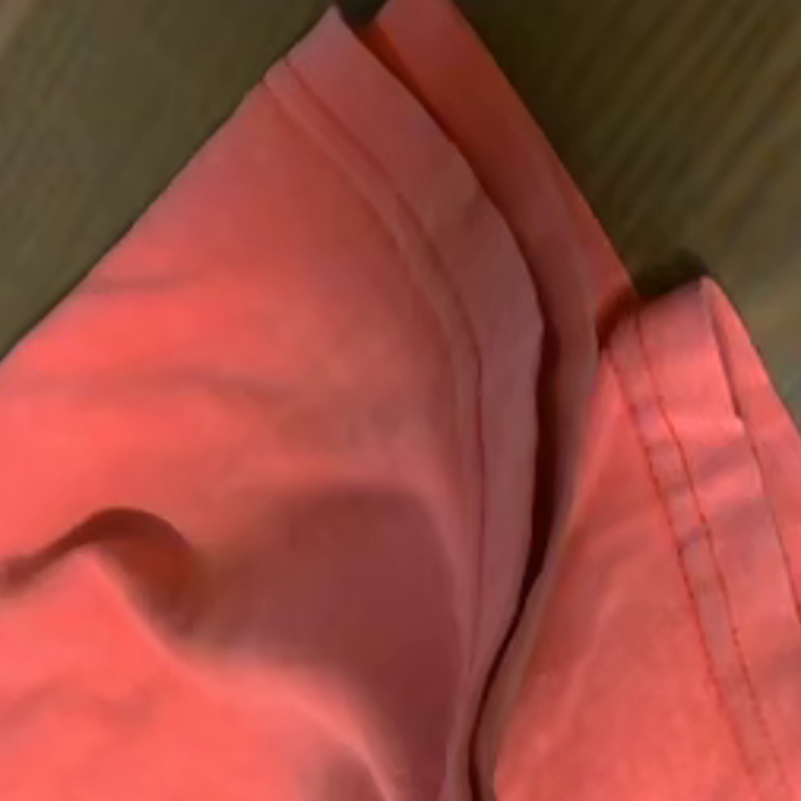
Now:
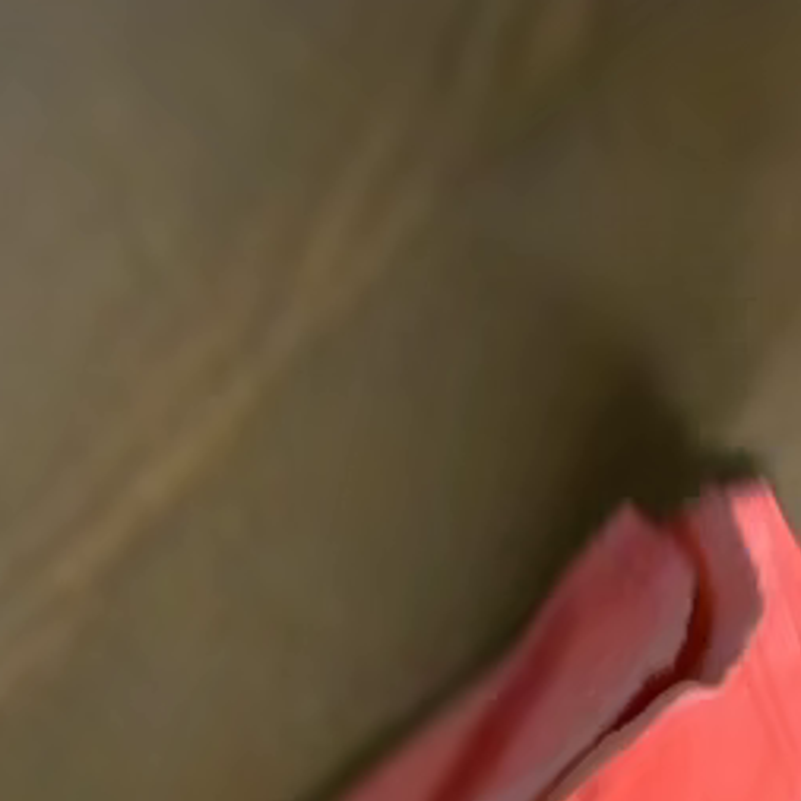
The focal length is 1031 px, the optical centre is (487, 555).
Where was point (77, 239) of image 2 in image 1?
out of view
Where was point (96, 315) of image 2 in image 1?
out of view
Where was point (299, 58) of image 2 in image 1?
out of view
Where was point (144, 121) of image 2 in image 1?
out of view
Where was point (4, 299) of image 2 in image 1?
out of view
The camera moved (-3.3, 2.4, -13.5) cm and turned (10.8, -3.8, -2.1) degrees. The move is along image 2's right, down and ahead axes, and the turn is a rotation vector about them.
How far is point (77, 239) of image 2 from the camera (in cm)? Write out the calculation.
Match in image 1: out of view, so can't triangulate
Depth ≈ 41.1 cm
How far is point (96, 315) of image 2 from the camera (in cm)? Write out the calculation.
Match in image 1: out of view, so can't triangulate
Depth ≈ 40.9 cm
